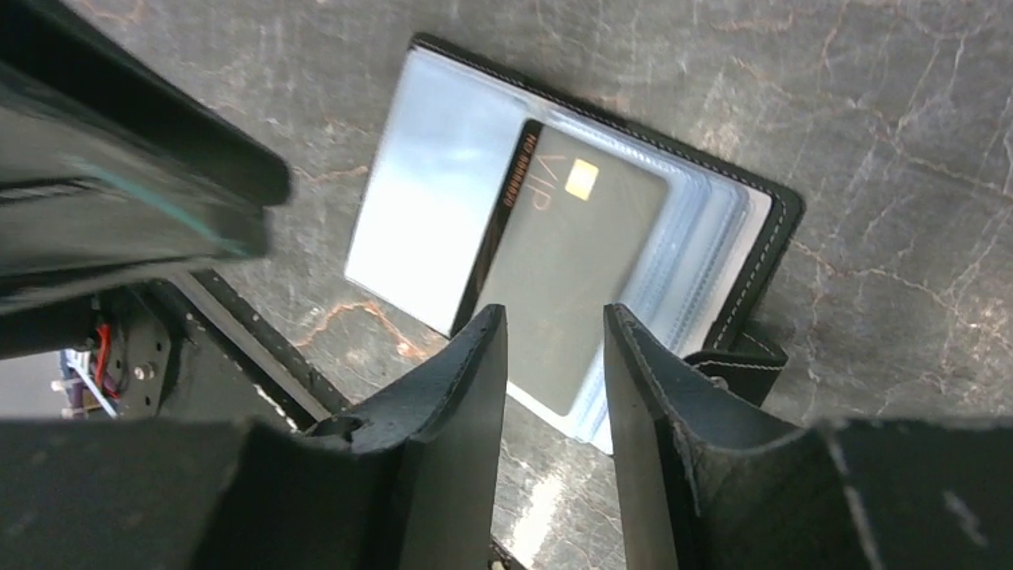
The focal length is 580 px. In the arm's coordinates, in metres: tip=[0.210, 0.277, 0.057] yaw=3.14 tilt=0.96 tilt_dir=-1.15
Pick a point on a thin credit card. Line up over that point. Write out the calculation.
Thin credit card: pixel (593, 199)
Spot straight below the gripper: (633, 296)
Error right in the image: about -0.007 m
Error up in the image: about 0.032 m
Image right, in the arm's axes = (cos(yaw), sin(yaw)) = (cos(3.14), sin(3.14)) = (-1.000, 0.002)
Image up, in the arm's axes = (-sin(yaw), cos(yaw)) = (-0.002, -1.000)
Move = error right * image right + error up * image up = -0.007 * (-1.000, 0.002) + 0.032 * (-0.002, -1.000) = (0.007, -0.032) m
New position = tip + move = (0.210, 0.277) + (0.007, -0.032) = (0.217, 0.245) m
Distance to move = sqrt(0.007^2 + (-0.032)^2) = 0.033 m
Lined up to begin with (within 0.02 m)? 0.033 >= 0.02, so no
